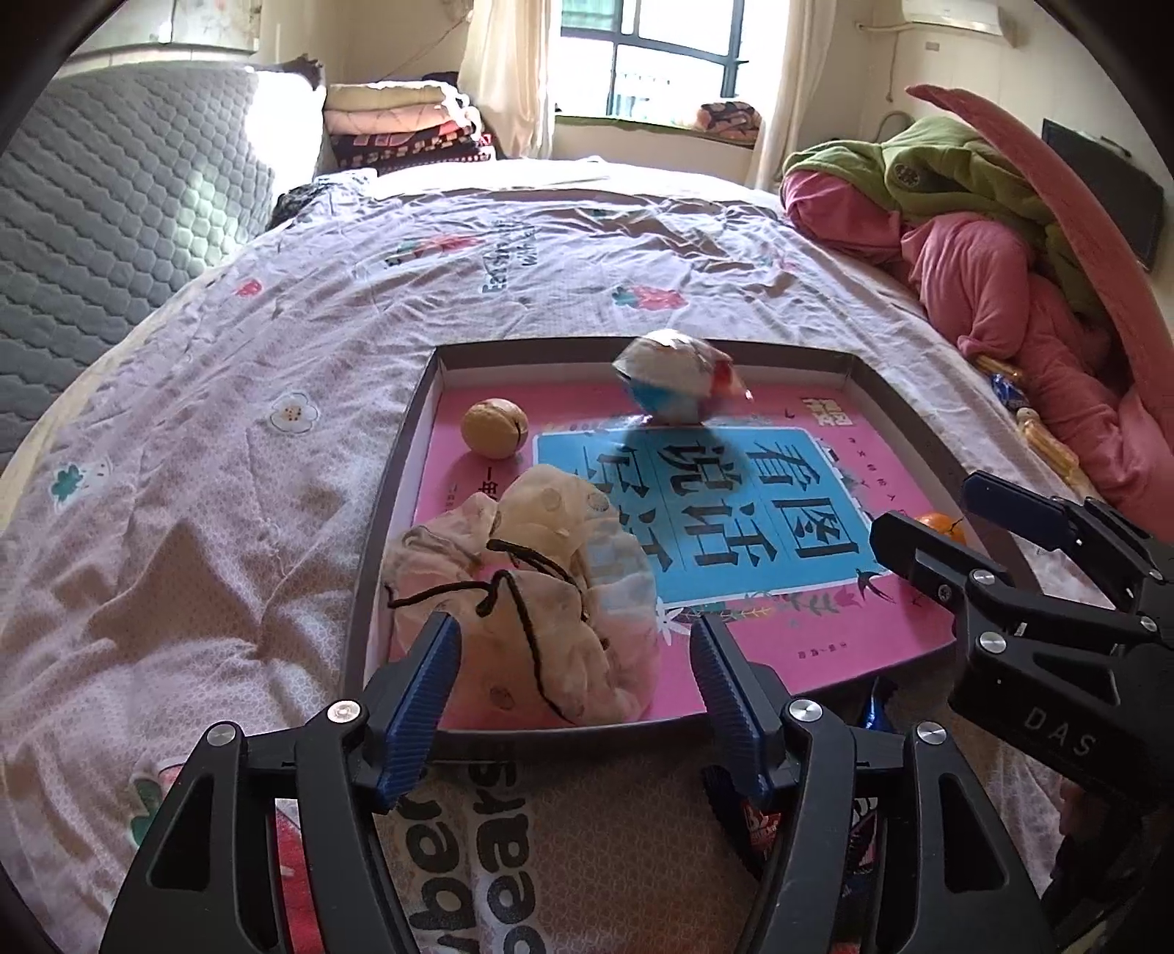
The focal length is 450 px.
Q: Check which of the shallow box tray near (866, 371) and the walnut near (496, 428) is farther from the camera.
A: The shallow box tray
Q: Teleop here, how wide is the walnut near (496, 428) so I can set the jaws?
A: 3.3 cm
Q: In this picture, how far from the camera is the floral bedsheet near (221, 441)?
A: 21.0 cm
